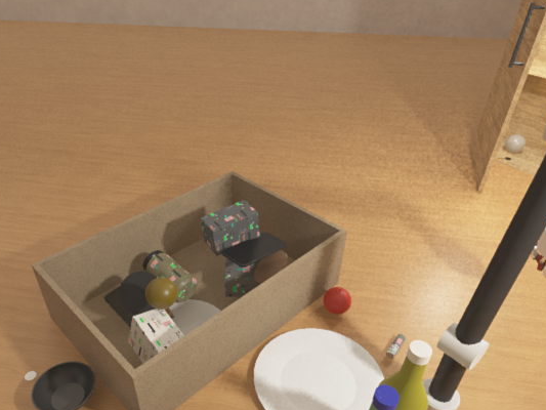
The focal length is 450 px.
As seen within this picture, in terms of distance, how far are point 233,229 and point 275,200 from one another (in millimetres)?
198

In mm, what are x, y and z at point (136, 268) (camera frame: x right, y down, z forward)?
(-361, 165, 1155)

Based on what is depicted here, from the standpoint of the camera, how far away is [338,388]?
908 mm

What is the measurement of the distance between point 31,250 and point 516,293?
4.286 ft

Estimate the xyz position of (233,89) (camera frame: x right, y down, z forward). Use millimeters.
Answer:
(-212, -591, 2378)

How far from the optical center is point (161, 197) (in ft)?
4.90

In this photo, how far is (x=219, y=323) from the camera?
2.753 feet

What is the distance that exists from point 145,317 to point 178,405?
7.34 inches

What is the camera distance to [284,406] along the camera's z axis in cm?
85.9

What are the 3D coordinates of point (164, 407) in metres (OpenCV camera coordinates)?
(-0.206, 0.384, 0.815)

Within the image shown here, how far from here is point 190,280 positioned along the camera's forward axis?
1039 mm

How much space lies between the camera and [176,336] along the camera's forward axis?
0.87 meters

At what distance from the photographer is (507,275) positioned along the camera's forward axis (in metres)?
0.71

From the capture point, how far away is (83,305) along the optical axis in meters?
1.06

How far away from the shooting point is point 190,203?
3.977ft
